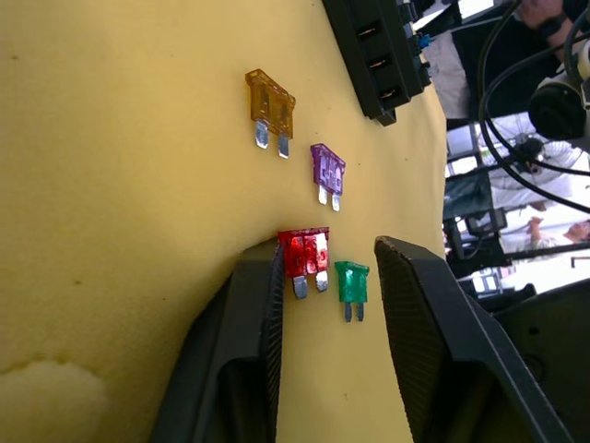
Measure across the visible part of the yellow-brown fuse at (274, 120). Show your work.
True size ≈ 2.3 cm
Edge pixels: (268, 75), (279, 155)
Size in the image = sqrt((279 - 268)^2 + (155 - 75)^2) = 81 px
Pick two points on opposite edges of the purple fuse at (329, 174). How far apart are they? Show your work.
True size ≈ 2.4 cm
Edge pixels: (327, 146), (333, 209)
Size in the image = sqrt((333 - 327)^2 + (209 - 146)^2) = 63 px
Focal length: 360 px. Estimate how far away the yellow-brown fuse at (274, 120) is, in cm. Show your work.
Depth = focal length * true size / size in the image = 360 * 2.3 / 81 = 10.2 cm
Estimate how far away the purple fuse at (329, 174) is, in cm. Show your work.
Depth = focal length * true size / size in the image = 360 * 2.4 / 63 = 13.7 cm
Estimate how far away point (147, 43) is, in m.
0.077
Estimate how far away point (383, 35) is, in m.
0.170
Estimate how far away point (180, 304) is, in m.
0.071
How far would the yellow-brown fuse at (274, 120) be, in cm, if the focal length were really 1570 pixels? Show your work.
Depth = focal length * true size / size in the image = 1570 * 2.3 / 81 = 44.6 cm
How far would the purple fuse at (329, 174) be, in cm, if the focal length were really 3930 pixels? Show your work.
Depth = focal length * true size / size in the image = 3930 * 2.4 / 63 = 149.7 cm
